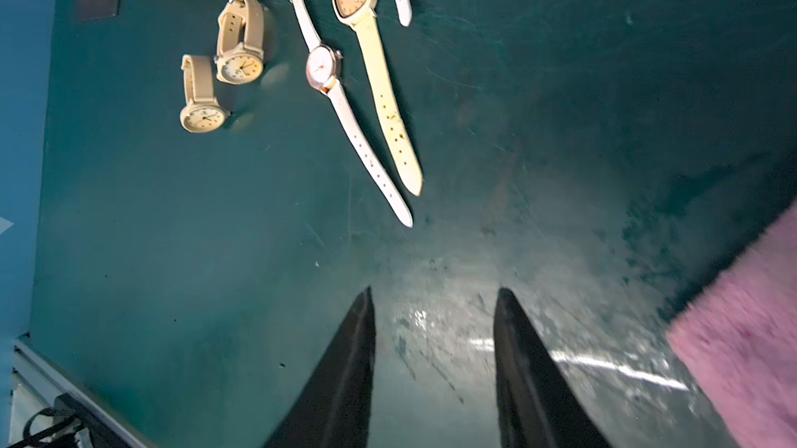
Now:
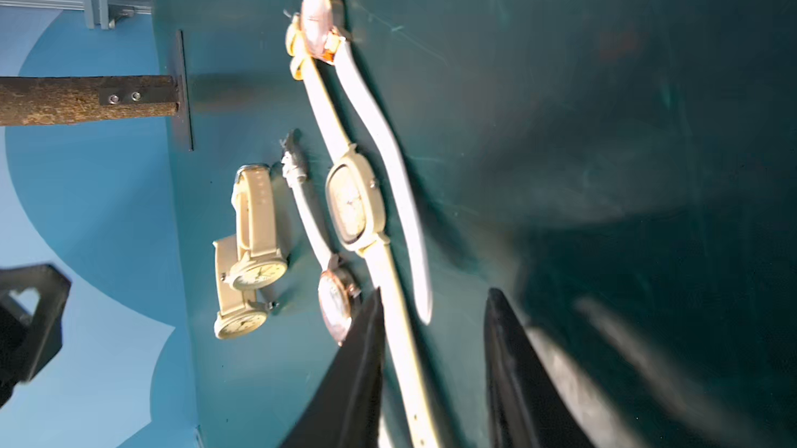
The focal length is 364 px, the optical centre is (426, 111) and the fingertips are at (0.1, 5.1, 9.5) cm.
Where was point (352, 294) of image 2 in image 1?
[339, 57]
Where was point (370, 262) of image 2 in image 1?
[358, 30]
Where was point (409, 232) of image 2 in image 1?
[400, 1]
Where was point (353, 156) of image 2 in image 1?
out of view
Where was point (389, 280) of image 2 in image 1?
[372, 37]
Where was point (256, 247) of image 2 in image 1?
[248, 42]
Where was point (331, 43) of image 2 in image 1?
out of view
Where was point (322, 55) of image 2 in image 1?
out of view
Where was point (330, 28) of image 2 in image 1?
out of view
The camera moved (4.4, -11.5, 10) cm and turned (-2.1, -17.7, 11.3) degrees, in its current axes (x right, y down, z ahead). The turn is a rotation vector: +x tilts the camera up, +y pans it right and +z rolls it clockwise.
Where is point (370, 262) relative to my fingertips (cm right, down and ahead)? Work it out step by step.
In image 1: (358, 30)
Lens distortion: small, but non-square pixels can throw off triangulation
Depth ≈ 14.4 cm
Right of the camera ≈ -2.2 cm
Down from the camera ≈ 5.6 cm
From the fingertips = (right, down, depth) - fingertips = (-2.2, 5.6, 14.4) - (0.1, 5.1, 9.5) = (-2.3, 0.5, 4.9) cm
Is that point where the fingertips would close? no
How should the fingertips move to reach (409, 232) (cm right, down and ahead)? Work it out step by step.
In image 1: (400, 1)
Lens distortion: small, but non-square pixels can throw off triangulation
Depth ≈ 12.3 cm
Right of the camera ≈ -0.6 cm
Down from the camera ≈ 3.8 cm
From the fingertips = (right, down, depth) - fingertips = (-0.6, 3.8, 12.3) - (0.1, 5.1, 9.5) = (-0.7, -1.3, 2.8) cm
Is that point where the fingertips would close? no
